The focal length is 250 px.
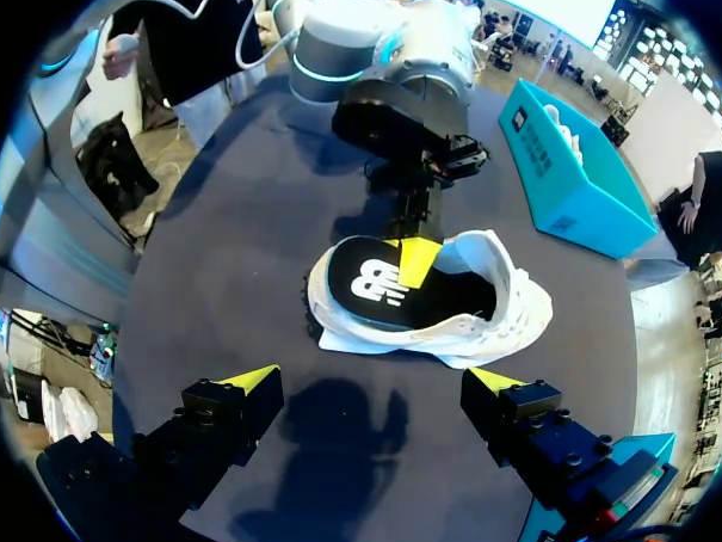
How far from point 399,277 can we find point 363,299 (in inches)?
1.29

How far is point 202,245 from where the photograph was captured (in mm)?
306

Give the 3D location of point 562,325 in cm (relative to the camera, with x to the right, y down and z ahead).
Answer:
(30.8, 8.1, 28.7)

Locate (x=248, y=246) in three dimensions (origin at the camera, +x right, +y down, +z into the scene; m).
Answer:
(-0.148, -0.033, 0.309)

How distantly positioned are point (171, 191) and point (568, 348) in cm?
201.6

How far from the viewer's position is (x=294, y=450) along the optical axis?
0.215 m

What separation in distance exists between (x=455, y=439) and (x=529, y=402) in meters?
0.233

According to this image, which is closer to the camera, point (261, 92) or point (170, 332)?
point (170, 332)

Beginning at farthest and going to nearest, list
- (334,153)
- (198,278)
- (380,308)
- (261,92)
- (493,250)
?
(261,92), (334,153), (198,278), (380,308), (493,250)

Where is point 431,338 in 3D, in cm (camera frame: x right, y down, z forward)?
(5.5, 5.3, 18.7)

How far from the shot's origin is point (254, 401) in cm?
7.7

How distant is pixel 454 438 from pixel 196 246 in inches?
16.49

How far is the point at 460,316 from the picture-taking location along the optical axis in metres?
0.171

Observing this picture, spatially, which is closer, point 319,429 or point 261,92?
point 319,429

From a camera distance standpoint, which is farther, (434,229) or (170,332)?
(170,332)

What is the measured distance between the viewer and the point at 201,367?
24.3 centimetres

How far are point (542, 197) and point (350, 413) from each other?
43.7 cm

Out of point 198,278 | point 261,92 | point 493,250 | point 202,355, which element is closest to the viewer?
point 493,250

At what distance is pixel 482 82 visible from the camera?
223.8 centimetres

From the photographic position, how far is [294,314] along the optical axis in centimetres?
27.8

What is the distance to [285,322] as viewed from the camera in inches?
10.74

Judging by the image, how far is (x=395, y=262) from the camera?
0.194 metres

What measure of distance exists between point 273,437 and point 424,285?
0.226m
